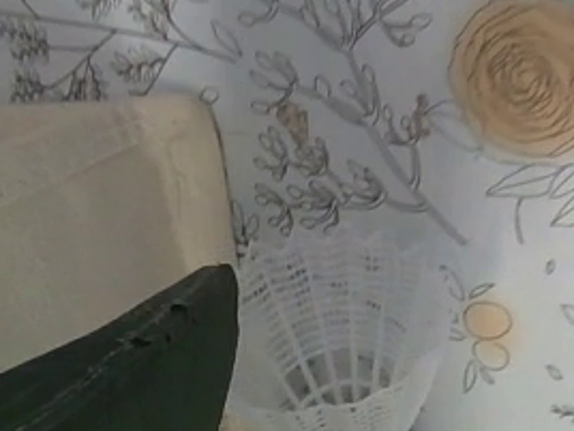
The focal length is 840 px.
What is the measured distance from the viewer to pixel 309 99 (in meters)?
0.22

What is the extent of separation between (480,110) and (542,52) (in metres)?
0.02

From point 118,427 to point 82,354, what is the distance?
0.43 inches

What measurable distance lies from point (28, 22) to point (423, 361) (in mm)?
149

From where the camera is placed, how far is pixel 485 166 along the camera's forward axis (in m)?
0.20

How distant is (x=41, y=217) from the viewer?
0.665 ft

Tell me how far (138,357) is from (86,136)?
0.12m

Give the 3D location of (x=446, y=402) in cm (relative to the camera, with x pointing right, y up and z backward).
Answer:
(4.4, -5.1, -22.8)

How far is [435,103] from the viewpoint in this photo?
199 millimetres

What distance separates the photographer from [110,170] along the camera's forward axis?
223 millimetres

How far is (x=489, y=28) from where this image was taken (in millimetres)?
186

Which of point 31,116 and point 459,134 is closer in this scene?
point 459,134

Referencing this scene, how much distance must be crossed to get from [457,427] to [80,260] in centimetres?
10.9

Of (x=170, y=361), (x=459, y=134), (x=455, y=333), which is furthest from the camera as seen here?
(x=455, y=333)

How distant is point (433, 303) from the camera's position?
0.22m

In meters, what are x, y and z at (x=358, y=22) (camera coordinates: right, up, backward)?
(0.018, 0.047, -0.202)

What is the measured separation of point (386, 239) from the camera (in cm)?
21.9

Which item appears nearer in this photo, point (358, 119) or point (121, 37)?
point (358, 119)

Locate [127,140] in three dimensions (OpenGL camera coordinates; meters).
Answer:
(-0.041, 0.020, -0.230)

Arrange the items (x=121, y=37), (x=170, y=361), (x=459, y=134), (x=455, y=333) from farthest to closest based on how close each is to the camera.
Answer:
(x=121, y=37)
(x=455, y=333)
(x=459, y=134)
(x=170, y=361)

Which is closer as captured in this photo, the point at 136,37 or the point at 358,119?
the point at 358,119

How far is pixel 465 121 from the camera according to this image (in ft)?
0.65
